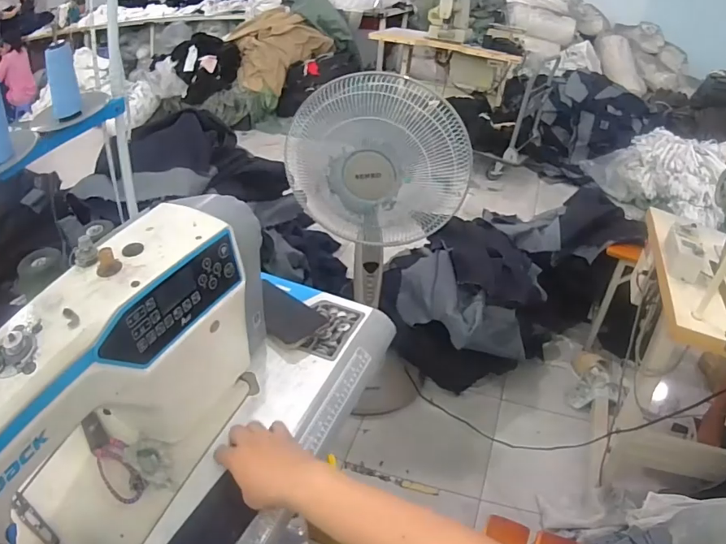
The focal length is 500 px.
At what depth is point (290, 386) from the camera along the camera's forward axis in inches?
24.43

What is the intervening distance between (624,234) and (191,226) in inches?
53.07

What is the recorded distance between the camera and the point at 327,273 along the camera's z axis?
5.716 ft

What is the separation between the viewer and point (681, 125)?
8.061ft

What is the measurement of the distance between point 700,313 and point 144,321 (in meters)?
0.882

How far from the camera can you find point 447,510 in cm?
118.3

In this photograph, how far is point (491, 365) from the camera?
1443 mm

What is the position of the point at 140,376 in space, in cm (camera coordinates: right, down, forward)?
(-21.5, 9.2, 43.6)

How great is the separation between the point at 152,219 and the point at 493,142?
7.584 ft

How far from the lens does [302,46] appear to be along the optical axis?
9.958 ft

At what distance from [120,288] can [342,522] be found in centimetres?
27.9

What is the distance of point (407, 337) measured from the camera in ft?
4.710

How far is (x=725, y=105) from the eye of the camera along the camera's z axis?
2.195 metres

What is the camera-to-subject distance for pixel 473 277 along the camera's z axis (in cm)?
137.1

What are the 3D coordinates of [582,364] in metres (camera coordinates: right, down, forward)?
(0.716, 0.297, 1.507)

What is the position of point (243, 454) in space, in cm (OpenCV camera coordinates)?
(-12.2, 17.5, 46.2)

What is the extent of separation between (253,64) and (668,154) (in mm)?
2633

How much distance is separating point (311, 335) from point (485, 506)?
0.802 meters
